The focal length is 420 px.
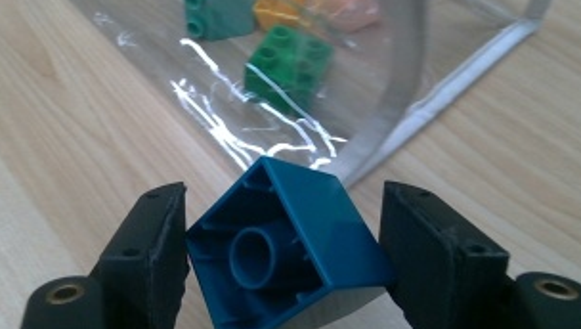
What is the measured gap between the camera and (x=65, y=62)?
0.645 feet

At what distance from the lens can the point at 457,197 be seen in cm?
18.2

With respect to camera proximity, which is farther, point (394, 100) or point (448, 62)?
point (448, 62)

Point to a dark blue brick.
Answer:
(285, 257)

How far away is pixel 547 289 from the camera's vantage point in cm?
6.5

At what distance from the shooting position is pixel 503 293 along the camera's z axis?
2.71 inches

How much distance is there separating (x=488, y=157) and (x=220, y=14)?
143 mm

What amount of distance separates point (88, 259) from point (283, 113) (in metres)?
0.10

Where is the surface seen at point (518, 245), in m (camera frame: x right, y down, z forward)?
(0.090, 0.033, 0.173)

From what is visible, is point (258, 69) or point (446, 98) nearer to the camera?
point (258, 69)

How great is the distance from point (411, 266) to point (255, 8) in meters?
0.17

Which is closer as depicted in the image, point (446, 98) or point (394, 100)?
point (394, 100)

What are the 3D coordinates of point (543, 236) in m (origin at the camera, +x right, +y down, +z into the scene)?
(0.102, 0.029, 0.177)

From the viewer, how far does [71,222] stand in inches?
5.93

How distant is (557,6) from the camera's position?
276 mm

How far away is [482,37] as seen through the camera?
0.25m

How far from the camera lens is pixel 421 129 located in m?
0.20
